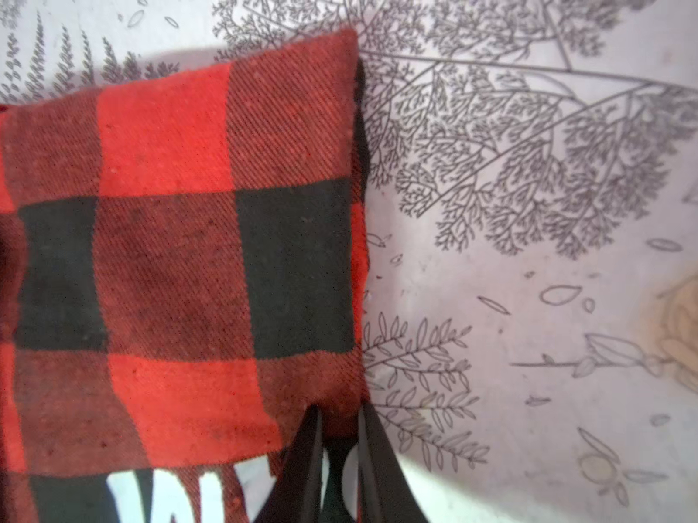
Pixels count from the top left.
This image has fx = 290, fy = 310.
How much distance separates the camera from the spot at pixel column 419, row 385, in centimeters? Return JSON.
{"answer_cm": 9.1}
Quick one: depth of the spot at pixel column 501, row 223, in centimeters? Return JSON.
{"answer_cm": 7.7}
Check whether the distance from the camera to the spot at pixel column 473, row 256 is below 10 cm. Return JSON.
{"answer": true}
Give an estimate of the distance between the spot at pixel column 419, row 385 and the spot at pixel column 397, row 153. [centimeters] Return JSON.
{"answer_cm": 6.5}
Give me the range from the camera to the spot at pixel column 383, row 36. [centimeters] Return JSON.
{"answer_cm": 7.9}
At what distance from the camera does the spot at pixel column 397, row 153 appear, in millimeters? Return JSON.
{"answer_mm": 83}
